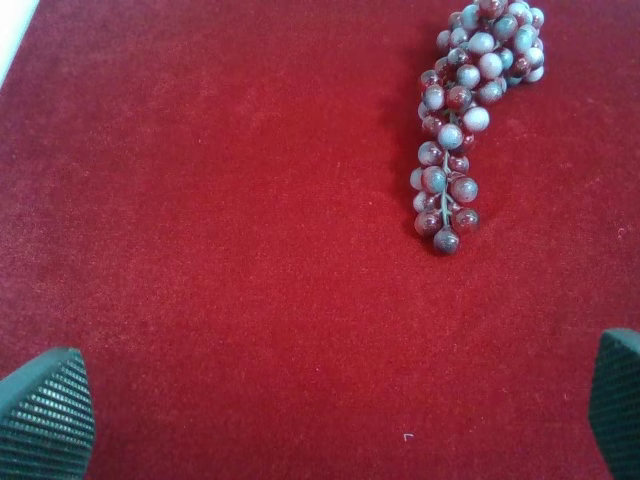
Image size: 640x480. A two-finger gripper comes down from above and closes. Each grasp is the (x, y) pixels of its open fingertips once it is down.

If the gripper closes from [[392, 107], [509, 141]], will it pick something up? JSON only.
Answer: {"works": true}

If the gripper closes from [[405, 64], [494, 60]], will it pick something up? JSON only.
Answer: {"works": false, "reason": "slips"}

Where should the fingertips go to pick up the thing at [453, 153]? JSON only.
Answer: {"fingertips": [[392, 123], [509, 145]]}

